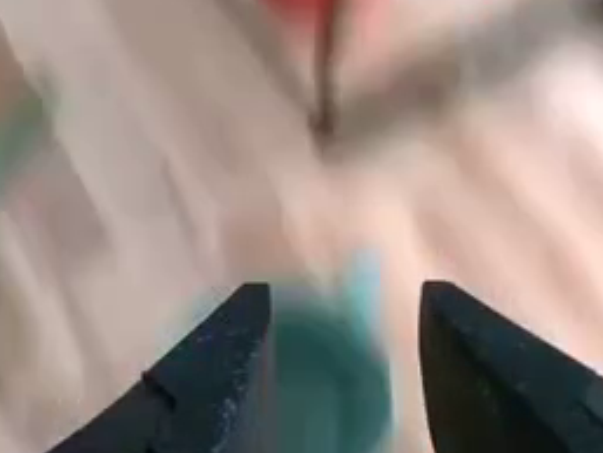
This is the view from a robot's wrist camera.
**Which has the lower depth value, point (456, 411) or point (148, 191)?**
Point (456, 411).

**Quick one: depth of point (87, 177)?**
Approx. 16.0 inches.

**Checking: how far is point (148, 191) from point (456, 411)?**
Approx. 13.1 inches.

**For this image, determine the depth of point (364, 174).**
Approx. 16.2 inches.

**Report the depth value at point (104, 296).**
Approx. 15.1 inches.

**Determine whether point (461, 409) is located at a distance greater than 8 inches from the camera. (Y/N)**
N.

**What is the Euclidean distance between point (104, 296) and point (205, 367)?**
Approx. 12.6 inches.

